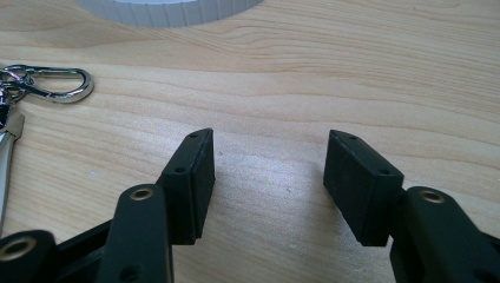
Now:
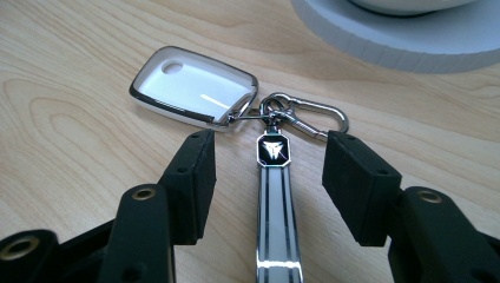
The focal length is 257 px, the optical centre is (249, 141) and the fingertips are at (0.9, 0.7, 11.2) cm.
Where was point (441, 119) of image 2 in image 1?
[190, 62]
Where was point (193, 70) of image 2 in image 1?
out of view
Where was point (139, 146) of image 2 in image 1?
out of view
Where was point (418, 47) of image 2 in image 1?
[158, 0]
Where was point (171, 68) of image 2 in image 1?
out of view
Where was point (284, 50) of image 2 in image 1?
[45, 26]
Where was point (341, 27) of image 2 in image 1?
out of view
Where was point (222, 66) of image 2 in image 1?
out of view
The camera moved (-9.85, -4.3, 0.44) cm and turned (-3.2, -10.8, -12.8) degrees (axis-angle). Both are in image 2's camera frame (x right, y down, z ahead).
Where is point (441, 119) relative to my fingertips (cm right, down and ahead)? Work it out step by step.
In image 1: (190, 62)
Lens distortion: small
With the camera's turn undone = (190, 62) rotated by (3.2, 10.8, 12.8) degrees = (259, 42)
Disparity in x = 259 − 441 = -182 px
Pixels from centre = 259 − 249 = 10 px
Depth = (focal length × move right − pixels from centre × move ahead) / disparity = (257 × (-9.85) − 10 × 0.44) / (-182) = (-2531.45 − 4.4) / (-182) = -2535.85 / (-182) = 13.9 cm
Right of the camera = (x − centre x) × depth / focal length = (441 − 249) × 13.9 / 257 = 10.4 cm
Down from the camera = (y − centre y) × depth / focal length = (119 − 141) × 13.9 / 257 = -1.2 cm
Offset = (right, down, depth) − fingertips = (10.4, -1.2, 13.9) − (0.9, 0.7, 11.2) = (9.5, -1.9, 2.7) cm
Is that point where the fingertips would close? no
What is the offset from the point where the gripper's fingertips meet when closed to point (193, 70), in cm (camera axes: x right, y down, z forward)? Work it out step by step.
In image 1: out of view, so can't triangulate
Depth by eye ≈ 15.1 cm
Right of the camera = (x − centre x) × depth / focal length = (193 − 249) × 15.1 / 257 = -3.3 cm
Down from the camera = (y − centre y) × depth / focal length = (70 − 141) × 15.1 / 257 = -4.2 cm
Offset = (right, down, depth) − fingertips = (-3.3, -4.2, 15.1) − (0.9, 0.7, 11.2) = (-4.2, -4.9, 3.9) cm
Is that point where the fingertips would close? no
